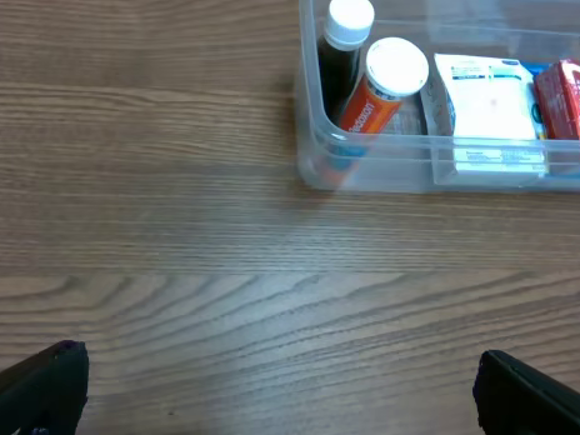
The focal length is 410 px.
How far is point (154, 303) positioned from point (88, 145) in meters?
0.137

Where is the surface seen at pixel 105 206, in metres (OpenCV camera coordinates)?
(-0.140, -0.008, 0.303)

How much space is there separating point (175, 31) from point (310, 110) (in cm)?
19.6

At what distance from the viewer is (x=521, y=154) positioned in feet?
0.918

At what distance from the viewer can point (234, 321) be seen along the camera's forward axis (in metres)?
0.292

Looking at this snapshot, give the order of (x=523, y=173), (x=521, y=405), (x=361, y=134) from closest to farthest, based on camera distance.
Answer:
(x=521, y=405) < (x=361, y=134) < (x=523, y=173)

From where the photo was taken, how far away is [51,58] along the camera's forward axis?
337 mm

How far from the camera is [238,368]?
282 millimetres

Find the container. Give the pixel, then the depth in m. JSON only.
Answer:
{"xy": [315, 158], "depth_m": 0.281}

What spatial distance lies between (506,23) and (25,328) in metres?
0.427

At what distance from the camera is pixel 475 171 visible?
317 mm

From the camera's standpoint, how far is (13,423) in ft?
0.227

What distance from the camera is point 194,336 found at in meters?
0.284

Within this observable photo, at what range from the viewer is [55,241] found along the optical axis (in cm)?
28.9

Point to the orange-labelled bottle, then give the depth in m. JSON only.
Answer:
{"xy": [386, 81], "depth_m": 0.210}

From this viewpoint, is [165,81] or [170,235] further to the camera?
[165,81]

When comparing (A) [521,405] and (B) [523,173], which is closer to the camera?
(A) [521,405]

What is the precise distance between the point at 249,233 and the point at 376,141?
0.405ft

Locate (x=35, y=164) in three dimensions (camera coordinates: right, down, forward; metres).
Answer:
(-0.195, -0.041, 0.305)
